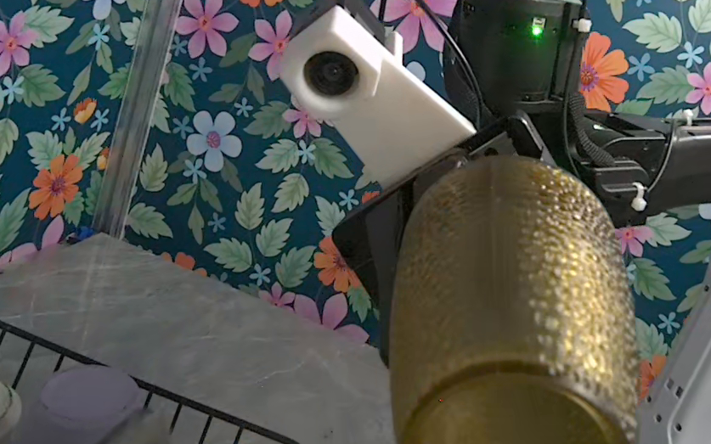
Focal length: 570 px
<question>Between pixel 290,61 and pixel 2,133, which is nearer the lens?</question>
<answer>Pixel 290,61.</answer>
<question>How far from pixel 607,160 is pixel 384,241?</question>
<answer>16.5 centimeters.</answer>
<question>Give me the range from the camera to pixel 340,351.</question>
<answer>86.6 centimeters.</answer>
